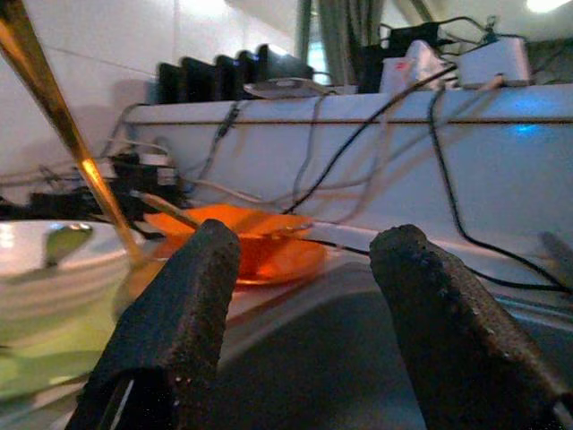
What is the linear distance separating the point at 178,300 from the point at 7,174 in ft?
2.540

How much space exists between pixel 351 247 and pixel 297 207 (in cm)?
10.5

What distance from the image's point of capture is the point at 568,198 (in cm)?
37.0

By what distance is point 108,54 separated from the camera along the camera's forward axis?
0.767m

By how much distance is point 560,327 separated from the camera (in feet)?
1.076

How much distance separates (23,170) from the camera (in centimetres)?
67.4

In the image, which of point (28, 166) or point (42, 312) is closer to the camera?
point (42, 312)

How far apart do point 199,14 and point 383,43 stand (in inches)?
23.48

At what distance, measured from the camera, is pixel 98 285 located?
8.69 inches

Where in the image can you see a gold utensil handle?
[63, 134]

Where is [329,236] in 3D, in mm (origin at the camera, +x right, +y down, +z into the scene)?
(64, 39, 536)

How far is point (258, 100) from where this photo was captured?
0.585 meters

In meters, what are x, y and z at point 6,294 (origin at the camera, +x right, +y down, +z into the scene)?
(-0.146, 0.043, 0.186)

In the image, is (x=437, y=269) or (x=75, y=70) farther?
(x=75, y=70)

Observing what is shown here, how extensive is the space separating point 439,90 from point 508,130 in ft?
0.289

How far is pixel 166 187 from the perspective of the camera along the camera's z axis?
676 millimetres

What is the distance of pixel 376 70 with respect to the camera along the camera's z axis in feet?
1.748

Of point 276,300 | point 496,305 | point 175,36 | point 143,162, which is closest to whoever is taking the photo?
point 496,305
